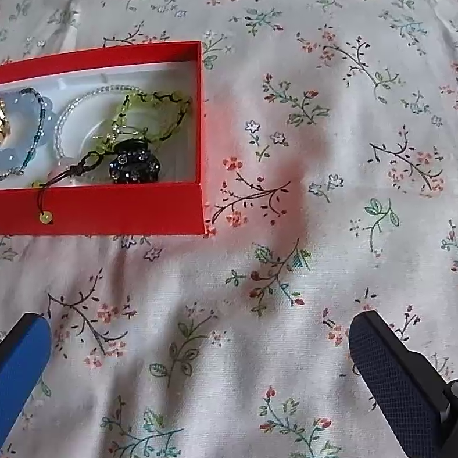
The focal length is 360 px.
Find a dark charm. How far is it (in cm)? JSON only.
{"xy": [133, 164], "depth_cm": 16.5}
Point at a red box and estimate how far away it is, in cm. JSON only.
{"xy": [162, 206], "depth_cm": 16.4}
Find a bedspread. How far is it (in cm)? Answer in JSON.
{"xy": [430, 149], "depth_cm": 20.3}
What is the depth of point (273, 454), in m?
0.144
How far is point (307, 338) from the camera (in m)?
0.164
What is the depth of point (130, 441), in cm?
15.1
